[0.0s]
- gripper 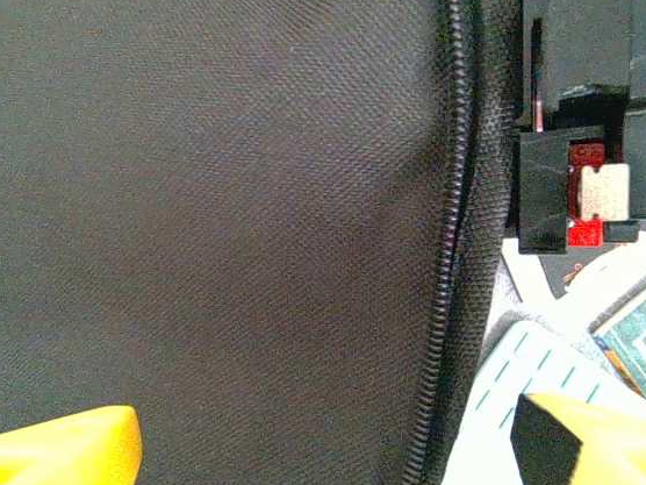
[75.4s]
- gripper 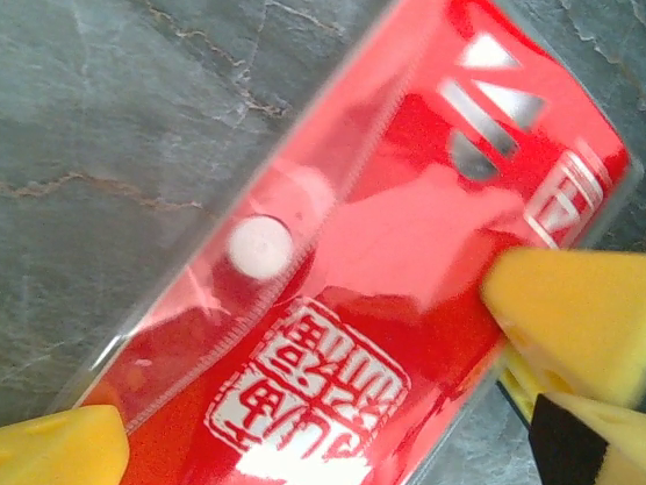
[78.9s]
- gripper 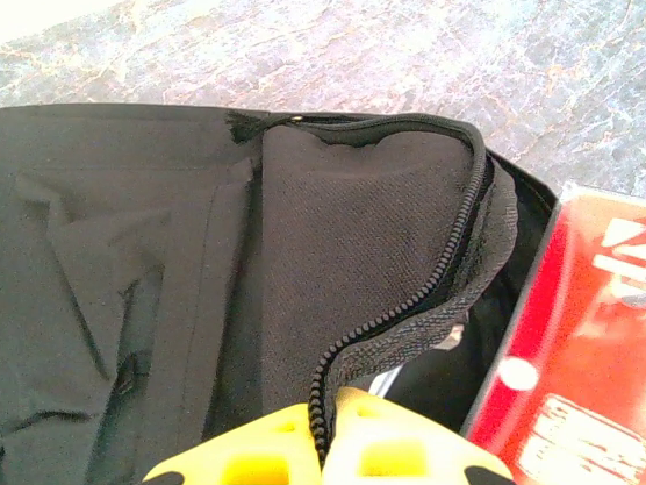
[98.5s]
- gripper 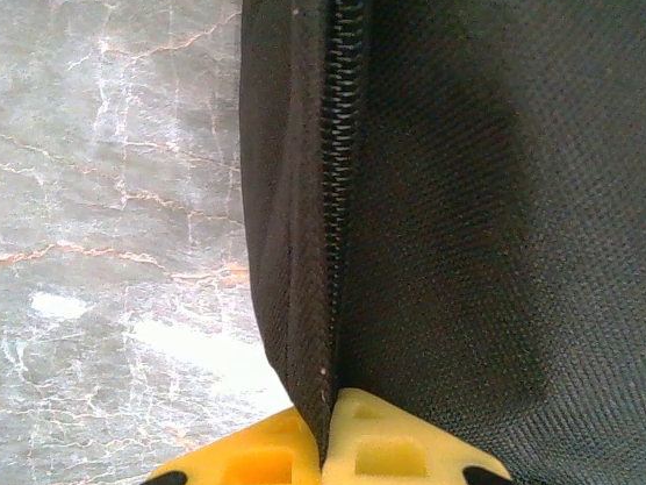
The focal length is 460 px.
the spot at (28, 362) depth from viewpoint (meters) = 0.198
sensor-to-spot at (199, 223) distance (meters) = 0.199
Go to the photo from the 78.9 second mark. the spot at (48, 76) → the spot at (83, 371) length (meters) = 0.313
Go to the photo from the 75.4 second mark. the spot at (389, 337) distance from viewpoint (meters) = 0.108
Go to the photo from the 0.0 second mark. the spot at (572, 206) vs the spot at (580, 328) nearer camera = spot at (572, 206)
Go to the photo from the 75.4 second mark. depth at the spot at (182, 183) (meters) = 0.094
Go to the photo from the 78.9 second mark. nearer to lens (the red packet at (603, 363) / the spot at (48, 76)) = red packet at (603, 363)
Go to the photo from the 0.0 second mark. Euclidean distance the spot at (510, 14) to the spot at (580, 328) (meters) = 0.265
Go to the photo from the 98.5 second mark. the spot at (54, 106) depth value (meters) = 0.177
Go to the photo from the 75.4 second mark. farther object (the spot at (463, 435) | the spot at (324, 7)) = spot at (463, 435)
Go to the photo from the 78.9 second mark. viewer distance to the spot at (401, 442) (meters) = 0.071
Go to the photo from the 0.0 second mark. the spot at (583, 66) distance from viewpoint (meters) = 0.078
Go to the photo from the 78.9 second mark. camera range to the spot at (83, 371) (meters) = 0.287
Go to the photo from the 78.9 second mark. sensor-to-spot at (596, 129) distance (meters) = 0.434
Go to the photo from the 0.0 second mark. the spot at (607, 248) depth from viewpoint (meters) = 0.307
